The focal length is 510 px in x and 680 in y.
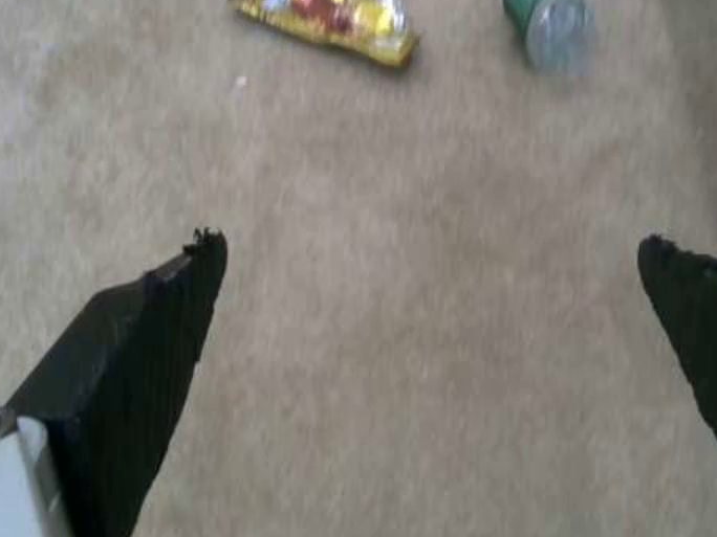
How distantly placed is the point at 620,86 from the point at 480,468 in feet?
1.019

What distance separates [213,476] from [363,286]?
0.142 meters

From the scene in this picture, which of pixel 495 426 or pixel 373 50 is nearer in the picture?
pixel 495 426

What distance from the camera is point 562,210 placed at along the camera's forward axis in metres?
0.401

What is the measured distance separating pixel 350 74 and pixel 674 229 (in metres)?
0.302

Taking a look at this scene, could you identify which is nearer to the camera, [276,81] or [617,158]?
[617,158]

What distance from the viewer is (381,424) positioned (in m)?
0.339

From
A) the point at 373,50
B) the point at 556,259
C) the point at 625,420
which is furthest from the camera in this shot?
the point at 373,50

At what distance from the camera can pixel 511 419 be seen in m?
0.332

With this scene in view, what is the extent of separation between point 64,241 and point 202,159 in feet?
0.391

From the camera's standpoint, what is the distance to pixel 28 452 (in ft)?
0.220

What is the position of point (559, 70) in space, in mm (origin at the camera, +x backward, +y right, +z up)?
(-471, 192, 142)

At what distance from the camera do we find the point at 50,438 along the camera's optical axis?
0.071 m

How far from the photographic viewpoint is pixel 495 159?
43.1 cm

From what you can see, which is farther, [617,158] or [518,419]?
[617,158]

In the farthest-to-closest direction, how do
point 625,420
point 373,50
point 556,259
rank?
point 373,50 → point 556,259 → point 625,420

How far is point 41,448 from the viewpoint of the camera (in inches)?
2.66

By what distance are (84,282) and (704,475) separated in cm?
45.1

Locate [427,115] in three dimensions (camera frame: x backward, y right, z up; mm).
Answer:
(-460, 63, 104)

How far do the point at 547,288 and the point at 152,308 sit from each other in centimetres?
33.3

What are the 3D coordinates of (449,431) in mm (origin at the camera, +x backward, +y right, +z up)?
(-333, 60, -80)

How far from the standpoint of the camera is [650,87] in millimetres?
453

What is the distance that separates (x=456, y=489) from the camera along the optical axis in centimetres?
31.7
